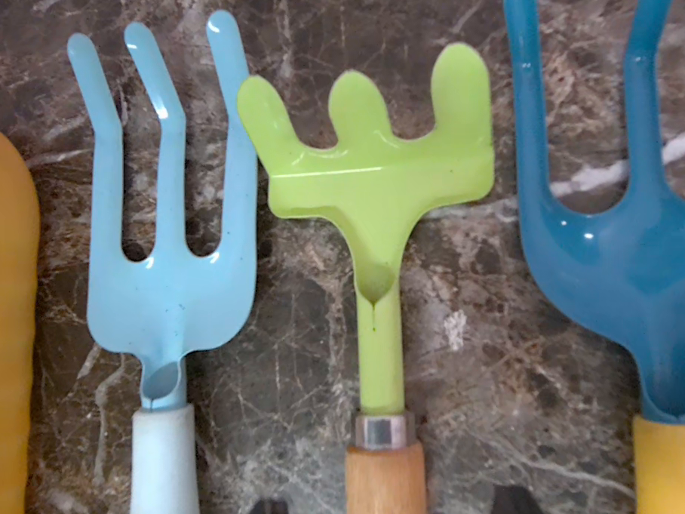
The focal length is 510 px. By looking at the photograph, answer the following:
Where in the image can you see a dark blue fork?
(653, 256)

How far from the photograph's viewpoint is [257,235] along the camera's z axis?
17.5 cm

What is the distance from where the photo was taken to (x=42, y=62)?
201mm

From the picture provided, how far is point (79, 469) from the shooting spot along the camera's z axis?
189mm

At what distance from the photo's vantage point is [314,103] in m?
0.17

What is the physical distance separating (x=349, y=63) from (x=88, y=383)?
0.14 metres

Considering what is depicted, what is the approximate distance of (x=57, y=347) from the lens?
193 mm

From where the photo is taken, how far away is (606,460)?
144mm

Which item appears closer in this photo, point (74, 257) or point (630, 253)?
point (630, 253)

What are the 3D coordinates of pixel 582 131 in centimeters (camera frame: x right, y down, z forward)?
(7.4, -3.6, 14.9)

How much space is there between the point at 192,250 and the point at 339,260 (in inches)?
2.09

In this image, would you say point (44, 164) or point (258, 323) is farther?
point (44, 164)

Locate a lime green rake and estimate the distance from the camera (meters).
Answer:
(373,176), 0.156 meters

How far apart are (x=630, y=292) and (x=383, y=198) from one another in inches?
2.94

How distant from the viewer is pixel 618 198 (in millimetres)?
146

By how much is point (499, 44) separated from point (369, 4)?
0.05m

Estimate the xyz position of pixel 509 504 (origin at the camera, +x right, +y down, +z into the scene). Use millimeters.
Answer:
(30, 41, 91)

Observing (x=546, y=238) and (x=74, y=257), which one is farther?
(x=74, y=257)

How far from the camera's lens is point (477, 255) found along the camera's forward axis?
0.511 feet

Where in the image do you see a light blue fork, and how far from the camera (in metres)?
[166, 256], 0.174 metres
